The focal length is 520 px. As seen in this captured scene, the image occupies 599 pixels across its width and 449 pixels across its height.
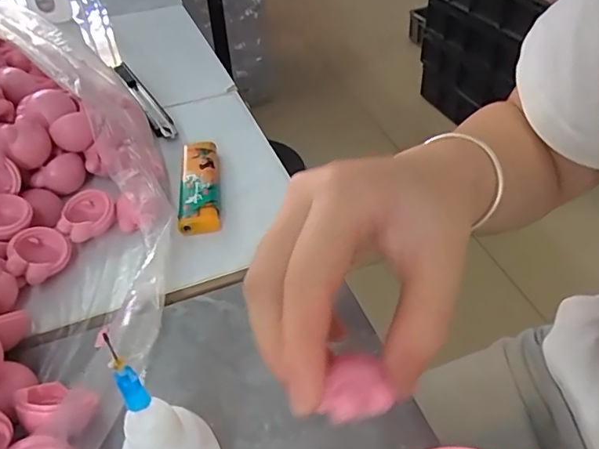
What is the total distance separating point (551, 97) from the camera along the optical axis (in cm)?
31.2

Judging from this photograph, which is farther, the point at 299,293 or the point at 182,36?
the point at 182,36

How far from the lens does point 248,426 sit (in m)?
0.216

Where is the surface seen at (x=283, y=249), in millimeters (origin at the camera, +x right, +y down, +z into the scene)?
(-6, 9, 191)

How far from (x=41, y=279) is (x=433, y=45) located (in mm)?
1759

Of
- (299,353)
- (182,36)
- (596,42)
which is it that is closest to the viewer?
(299,353)

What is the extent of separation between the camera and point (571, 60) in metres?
0.297

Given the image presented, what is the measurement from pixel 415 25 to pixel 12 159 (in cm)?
223.0

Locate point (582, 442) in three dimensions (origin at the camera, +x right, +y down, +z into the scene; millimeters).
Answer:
(181, 139, 336)

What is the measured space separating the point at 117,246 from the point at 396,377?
18.9 cm

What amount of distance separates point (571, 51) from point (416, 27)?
2.119 m

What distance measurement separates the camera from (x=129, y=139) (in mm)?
322

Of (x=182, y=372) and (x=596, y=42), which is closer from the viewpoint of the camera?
(x=182, y=372)

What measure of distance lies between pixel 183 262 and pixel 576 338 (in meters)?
0.292

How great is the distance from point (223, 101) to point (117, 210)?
0.144 metres

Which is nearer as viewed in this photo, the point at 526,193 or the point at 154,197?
the point at 154,197

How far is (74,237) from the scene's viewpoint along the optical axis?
28.5cm

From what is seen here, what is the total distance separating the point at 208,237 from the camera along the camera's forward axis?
0.297 meters

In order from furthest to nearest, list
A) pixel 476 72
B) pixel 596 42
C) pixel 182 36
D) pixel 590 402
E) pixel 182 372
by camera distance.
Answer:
pixel 476 72 > pixel 182 36 > pixel 590 402 > pixel 596 42 > pixel 182 372

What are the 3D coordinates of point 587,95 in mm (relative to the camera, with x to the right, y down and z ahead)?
(160, -72, 294)

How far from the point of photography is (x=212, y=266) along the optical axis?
0.920 feet

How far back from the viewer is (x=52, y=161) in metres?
0.312

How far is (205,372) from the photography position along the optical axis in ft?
0.772
